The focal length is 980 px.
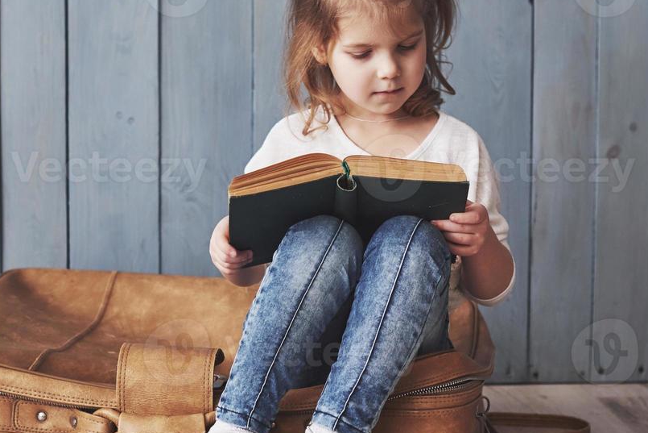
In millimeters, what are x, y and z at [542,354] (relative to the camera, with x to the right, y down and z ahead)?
(412, 261, 1915)

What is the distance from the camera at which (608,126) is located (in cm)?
187

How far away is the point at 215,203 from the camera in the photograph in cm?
183

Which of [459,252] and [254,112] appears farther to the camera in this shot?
[254,112]

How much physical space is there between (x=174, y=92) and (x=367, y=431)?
2.69 feet

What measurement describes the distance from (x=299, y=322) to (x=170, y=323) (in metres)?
0.52

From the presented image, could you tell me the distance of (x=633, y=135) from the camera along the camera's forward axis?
1880 mm

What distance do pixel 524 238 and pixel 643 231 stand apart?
0.74 feet

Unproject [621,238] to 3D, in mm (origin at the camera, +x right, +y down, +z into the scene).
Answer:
(556, 40, 1901)

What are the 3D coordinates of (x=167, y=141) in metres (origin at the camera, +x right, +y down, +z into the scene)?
(-0.29, -0.14, 1.80)

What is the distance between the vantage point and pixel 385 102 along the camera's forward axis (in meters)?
1.43

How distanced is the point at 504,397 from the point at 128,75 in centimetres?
90

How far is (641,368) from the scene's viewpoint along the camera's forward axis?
1.93 metres

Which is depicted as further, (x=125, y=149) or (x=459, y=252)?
(x=125, y=149)

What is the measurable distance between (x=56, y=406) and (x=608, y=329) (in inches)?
43.0

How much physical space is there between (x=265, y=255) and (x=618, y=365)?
89 centimetres

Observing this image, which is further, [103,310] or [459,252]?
[103,310]

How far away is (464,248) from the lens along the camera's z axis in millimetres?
1324

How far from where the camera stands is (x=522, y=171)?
1.86 m

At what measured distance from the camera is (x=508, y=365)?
191 centimetres

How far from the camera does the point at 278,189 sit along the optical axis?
3.97ft
